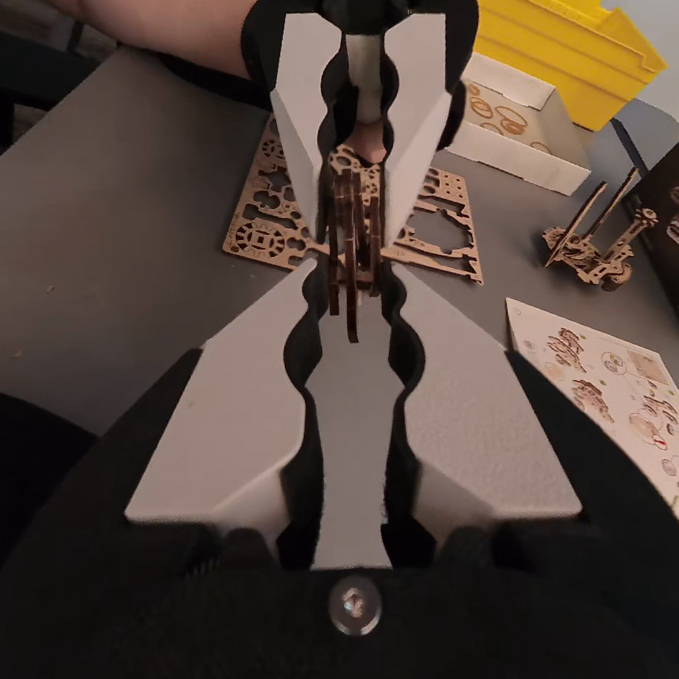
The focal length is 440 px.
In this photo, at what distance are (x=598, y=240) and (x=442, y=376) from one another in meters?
0.413

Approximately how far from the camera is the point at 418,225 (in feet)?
1.105

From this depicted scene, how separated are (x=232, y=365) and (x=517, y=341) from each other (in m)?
0.248

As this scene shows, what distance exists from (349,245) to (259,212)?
6.82 inches

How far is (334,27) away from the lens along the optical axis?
17.0cm

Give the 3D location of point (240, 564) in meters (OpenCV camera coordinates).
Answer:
(-0.013, 0.029, 0.061)

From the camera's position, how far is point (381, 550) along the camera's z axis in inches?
8.18

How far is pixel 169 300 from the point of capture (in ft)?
0.786

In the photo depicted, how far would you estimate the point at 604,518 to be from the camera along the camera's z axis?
6.3 cm

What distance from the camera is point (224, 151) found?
31.4cm

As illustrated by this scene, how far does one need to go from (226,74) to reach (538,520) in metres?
0.383

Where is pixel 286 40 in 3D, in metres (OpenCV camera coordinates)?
(-0.022, -0.124, 0.171)

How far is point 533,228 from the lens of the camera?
0.387 metres

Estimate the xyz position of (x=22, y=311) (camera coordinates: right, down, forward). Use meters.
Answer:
(-0.148, -0.015, 0.214)

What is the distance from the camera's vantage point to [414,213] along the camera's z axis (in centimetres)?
34.2

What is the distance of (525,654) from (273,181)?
313mm

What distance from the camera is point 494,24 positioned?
0.463 m
